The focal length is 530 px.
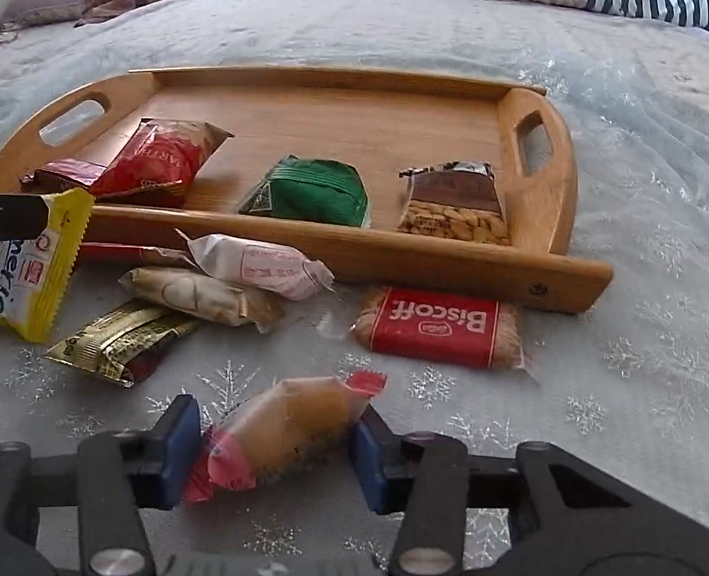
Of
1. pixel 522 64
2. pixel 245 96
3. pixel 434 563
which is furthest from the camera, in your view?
pixel 522 64

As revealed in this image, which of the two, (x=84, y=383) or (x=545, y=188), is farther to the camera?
(x=545, y=188)

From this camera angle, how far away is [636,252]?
0.25 m

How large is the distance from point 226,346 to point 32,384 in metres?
0.08

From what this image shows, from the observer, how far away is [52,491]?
0.08 m

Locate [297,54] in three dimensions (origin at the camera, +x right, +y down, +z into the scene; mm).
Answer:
(-55, -248, 523)

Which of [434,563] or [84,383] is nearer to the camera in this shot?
[434,563]

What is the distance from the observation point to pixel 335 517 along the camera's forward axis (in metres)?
0.14

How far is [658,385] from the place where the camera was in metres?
0.18

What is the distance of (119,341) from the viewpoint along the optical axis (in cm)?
17.8

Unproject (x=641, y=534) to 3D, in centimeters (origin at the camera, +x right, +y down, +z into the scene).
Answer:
(4.1, 3.3, 6.0)

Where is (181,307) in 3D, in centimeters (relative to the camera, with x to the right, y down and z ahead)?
(-6.8, 0.8, 20.0)

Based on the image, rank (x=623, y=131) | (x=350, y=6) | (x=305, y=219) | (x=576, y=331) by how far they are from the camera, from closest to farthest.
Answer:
(x=576, y=331) → (x=305, y=219) → (x=623, y=131) → (x=350, y=6)

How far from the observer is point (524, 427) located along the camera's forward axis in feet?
0.55

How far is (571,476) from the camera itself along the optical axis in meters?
0.08

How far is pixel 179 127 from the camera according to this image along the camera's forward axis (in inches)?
10.81

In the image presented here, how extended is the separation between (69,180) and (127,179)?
0.187ft

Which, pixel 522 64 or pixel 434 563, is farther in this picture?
pixel 522 64

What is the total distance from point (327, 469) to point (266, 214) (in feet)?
0.44

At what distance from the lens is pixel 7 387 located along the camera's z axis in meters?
0.17

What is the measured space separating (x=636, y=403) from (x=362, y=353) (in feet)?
0.35

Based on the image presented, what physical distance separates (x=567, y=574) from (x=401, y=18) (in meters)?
0.83

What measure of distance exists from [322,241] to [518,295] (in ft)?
0.28
